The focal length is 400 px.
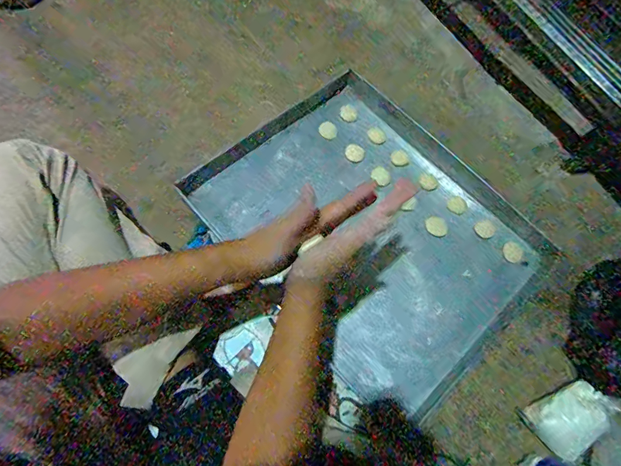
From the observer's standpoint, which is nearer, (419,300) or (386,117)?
(419,300)

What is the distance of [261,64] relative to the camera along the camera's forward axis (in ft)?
2.517

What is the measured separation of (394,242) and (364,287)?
9.6cm

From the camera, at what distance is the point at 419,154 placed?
0.768m

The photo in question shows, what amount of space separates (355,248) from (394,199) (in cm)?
11.4

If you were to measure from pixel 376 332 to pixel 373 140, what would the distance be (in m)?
0.361

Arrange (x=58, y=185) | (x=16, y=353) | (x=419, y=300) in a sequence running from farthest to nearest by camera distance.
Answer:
(x=419, y=300) > (x=58, y=185) > (x=16, y=353)

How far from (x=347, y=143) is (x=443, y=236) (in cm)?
24.8

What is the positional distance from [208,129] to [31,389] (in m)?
0.470

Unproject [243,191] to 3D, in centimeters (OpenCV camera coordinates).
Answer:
(-12.3, -7.6, 73.4)

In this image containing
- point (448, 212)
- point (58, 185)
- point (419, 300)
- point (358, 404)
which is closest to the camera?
point (58, 185)

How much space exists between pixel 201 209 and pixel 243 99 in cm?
21.7

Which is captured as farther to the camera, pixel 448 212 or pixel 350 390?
pixel 448 212

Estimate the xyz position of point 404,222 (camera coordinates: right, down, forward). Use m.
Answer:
(0.164, -0.019, 0.704)

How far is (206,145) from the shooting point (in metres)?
0.713

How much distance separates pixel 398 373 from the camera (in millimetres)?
617

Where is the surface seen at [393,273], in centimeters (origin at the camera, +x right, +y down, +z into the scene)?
(14.1, 6.8, 68.1)

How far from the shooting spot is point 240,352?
0.605 meters

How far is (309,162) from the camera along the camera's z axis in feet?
2.495

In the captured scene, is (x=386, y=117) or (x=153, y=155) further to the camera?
(x=386, y=117)

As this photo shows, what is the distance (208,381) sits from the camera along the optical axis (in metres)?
0.481

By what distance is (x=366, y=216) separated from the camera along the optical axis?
2.340 ft

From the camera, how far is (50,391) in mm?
422
